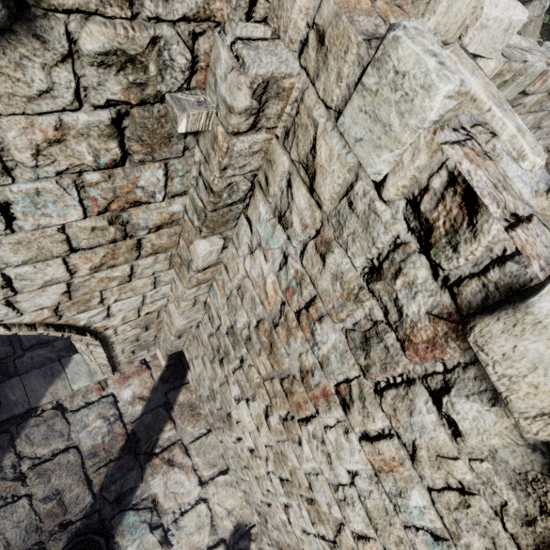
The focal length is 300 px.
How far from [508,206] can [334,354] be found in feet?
4.48

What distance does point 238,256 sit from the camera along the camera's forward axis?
9.64 feet

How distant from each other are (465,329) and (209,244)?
2.08 meters

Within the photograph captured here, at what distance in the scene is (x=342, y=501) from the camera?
262cm

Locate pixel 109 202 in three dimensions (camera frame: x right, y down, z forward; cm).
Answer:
(-120, -52, 218)

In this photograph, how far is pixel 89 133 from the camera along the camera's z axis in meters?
1.69

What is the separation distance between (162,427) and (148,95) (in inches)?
254

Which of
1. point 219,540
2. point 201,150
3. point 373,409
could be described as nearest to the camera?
point 373,409

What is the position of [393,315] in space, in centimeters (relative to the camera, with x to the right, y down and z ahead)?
(62, 21, 158)

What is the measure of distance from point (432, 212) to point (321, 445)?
2270mm

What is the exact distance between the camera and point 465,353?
129 centimetres

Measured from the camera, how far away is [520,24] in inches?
102

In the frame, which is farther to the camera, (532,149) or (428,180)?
(532,149)

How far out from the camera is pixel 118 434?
6.00 meters

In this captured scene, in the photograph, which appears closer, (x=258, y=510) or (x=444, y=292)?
(x=444, y=292)

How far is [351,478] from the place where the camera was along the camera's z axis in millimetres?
2395

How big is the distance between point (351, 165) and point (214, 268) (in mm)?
2189

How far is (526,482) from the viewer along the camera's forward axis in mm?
1225

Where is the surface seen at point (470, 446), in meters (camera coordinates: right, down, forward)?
(0.91, 0.80, 1.40)

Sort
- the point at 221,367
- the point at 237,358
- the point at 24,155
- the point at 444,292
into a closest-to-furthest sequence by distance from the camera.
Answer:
the point at 444,292 < the point at 24,155 < the point at 237,358 < the point at 221,367

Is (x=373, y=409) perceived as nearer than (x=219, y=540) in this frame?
Yes

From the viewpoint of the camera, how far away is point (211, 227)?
257 cm

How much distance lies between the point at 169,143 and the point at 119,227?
87cm
